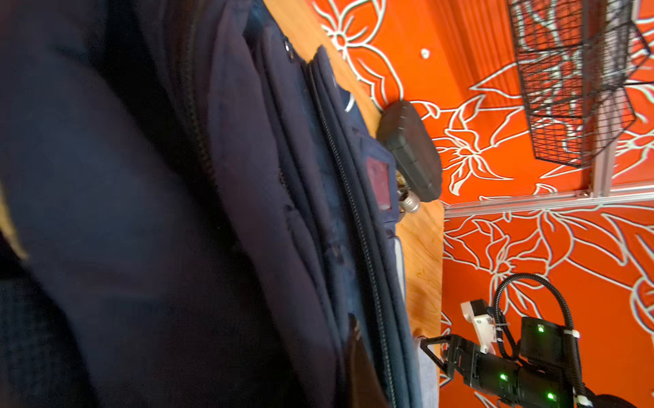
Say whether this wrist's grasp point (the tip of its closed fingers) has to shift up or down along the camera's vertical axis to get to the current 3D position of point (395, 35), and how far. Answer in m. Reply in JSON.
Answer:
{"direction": "up", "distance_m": 0.348}

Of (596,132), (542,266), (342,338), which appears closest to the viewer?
(342,338)

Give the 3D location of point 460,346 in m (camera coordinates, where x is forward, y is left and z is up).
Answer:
(0.411, -0.231, -0.253)

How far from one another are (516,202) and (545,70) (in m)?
0.450

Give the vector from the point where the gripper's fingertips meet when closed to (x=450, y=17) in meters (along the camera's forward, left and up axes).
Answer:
(0.315, -0.212, 0.350)

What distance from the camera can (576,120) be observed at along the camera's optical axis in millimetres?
472

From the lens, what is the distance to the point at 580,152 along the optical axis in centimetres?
50.6

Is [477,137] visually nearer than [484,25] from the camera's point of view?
No

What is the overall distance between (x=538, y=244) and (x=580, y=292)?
5.45 inches

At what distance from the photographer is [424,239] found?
662 mm

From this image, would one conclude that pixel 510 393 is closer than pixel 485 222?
Yes

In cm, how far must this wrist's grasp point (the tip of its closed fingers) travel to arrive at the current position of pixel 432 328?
65.2

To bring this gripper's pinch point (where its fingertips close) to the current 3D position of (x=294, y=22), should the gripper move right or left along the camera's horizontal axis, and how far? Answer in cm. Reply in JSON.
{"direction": "left", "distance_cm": 6.2}

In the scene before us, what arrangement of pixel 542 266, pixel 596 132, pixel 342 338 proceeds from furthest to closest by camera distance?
1. pixel 542 266
2. pixel 596 132
3. pixel 342 338

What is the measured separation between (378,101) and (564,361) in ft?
1.854

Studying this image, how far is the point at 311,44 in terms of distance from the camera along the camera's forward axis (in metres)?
0.409

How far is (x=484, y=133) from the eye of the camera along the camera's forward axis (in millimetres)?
587

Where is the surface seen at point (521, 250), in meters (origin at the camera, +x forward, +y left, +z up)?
(0.701, -0.579, -0.154)

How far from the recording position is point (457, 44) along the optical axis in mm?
440

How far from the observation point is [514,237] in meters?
0.729

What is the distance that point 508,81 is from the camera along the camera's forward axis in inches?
18.54

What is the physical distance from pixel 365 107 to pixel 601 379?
761 mm

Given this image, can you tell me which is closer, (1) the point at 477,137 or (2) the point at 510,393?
(2) the point at 510,393

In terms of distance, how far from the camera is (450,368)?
0.401 m

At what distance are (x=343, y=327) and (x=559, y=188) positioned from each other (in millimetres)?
904

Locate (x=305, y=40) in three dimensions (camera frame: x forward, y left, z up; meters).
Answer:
(0.397, 0.046, 0.253)

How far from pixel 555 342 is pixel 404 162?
38.0 centimetres
